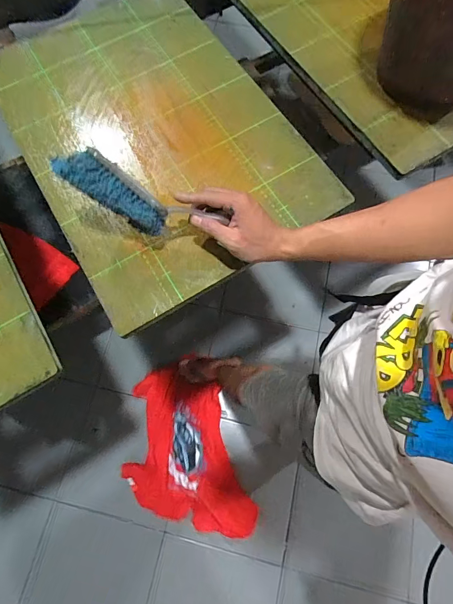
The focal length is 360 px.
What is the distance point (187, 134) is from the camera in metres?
0.579

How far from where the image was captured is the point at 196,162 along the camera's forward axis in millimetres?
565

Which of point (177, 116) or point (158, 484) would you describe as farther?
point (158, 484)

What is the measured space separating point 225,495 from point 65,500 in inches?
22.39

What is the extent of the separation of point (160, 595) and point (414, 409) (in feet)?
4.639

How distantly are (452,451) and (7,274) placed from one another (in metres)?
0.543

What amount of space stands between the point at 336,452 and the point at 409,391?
8.91 inches

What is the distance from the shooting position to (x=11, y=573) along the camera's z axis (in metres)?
1.209

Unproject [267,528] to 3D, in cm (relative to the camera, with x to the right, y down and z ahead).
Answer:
(13.7, 76.3, 121.4)

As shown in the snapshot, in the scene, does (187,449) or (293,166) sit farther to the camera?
(187,449)

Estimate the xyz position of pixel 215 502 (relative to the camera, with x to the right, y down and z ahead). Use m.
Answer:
(-0.038, 0.682, 1.227)

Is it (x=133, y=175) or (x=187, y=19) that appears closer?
(x=133, y=175)

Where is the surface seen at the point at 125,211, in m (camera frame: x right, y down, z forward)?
(-0.129, -0.116, 0.454)

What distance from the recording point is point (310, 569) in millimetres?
1185

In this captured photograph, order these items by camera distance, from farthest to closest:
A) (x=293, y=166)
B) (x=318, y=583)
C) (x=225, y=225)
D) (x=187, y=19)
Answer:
1. (x=318, y=583)
2. (x=187, y=19)
3. (x=293, y=166)
4. (x=225, y=225)

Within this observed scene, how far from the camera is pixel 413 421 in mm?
288

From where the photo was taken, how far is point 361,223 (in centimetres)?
41.3

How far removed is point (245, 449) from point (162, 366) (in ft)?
1.421

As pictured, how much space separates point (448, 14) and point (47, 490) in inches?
63.78

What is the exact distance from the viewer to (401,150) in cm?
56.5

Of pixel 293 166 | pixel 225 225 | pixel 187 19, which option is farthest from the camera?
pixel 187 19

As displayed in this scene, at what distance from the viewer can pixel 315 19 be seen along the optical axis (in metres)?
0.668

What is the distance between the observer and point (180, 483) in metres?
1.230
